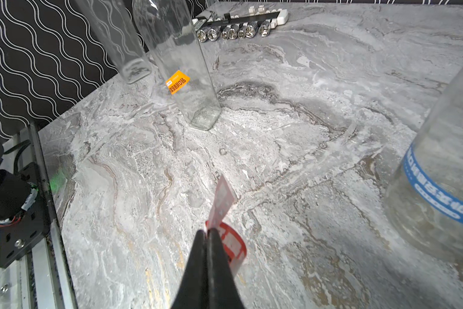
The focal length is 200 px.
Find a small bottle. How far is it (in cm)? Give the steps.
Location: (160, 5)
Opposite edges: (147, 45), (193, 29)
Size in pixels = √((193 − 147)² + (45 − 29)²) = 49 px
True size ≈ 6.1 cm
Depth = focal length × true size / size in pixels = 200 × 6.1 / 49 = 24.9 cm
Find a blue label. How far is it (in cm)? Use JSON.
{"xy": [435, 193], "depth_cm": 13.3}
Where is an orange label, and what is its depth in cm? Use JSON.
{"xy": [176, 82], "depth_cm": 28.5}
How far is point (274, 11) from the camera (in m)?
0.528
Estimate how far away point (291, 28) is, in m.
0.478
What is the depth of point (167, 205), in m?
0.282
